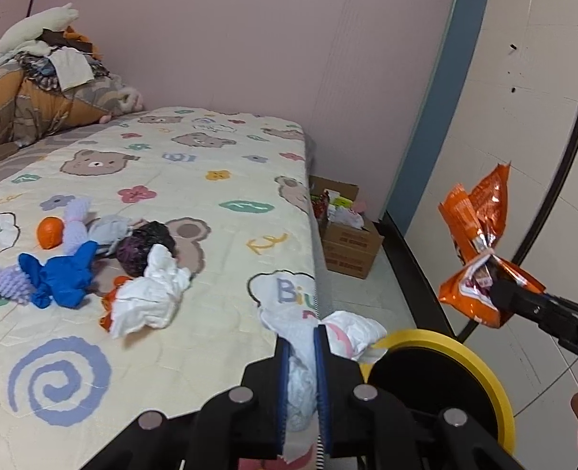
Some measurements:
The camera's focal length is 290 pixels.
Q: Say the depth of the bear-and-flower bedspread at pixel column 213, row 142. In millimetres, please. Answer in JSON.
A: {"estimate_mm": 991}
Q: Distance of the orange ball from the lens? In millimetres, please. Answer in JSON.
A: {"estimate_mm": 344}
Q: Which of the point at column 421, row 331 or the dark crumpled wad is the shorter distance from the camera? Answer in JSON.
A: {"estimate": "dark crumpled wad"}
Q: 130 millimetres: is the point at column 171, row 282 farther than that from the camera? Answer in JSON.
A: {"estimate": true}
